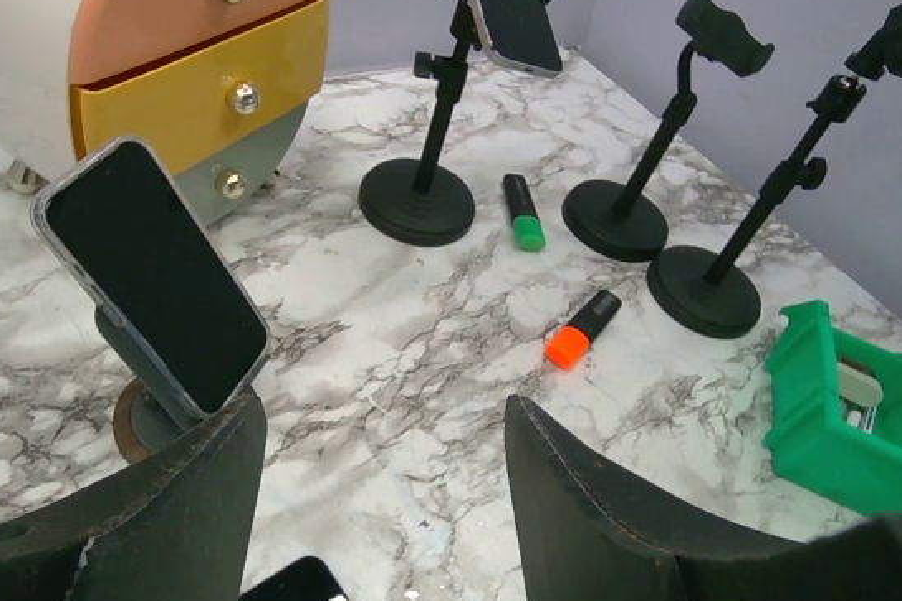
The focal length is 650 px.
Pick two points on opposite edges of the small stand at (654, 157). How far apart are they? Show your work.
Actual span: about 22.6 cm
Endpoints: (598, 250), (738, 18)
Apparent span = sqrt((738 - 598)^2 + (250 - 18)^2) = 271 px
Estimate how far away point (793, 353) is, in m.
0.555
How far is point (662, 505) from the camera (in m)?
0.085
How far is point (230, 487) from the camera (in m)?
0.118
